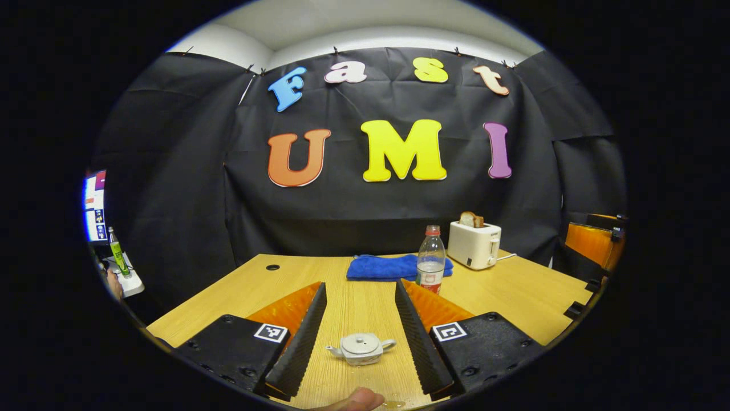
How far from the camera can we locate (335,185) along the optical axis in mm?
721

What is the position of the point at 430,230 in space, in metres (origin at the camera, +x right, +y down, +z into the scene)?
(0.130, 0.047, 0.331)

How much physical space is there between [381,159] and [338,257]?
0.490m

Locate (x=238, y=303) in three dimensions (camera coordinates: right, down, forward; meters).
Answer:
(-0.310, 0.271, 0.316)

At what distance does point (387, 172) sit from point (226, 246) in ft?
2.807

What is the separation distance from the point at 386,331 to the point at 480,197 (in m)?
0.687

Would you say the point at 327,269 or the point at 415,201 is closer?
the point at 327,269

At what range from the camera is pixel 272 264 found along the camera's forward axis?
0.623 meters

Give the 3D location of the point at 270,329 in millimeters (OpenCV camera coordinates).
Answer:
(-44, 65, 60)

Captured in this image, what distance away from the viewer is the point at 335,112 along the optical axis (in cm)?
74.3

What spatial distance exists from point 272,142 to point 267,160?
0.345 ft

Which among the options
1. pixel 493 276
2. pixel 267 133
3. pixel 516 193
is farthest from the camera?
pixel 267 133

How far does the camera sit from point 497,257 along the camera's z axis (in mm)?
477

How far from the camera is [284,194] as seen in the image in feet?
2.400

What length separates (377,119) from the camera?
0.710 m

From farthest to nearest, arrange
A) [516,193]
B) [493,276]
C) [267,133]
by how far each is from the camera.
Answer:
1. [267,133]
2. [516,193]
3. [493,276]

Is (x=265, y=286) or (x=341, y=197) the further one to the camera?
(x=341, y=197)

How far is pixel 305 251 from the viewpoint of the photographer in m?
0.743

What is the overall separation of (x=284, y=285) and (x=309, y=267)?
0.537ft

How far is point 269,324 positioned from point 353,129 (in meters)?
0.803

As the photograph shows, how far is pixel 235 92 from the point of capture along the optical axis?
686 mm

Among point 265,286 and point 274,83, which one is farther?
point 274,83

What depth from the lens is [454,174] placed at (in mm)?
675
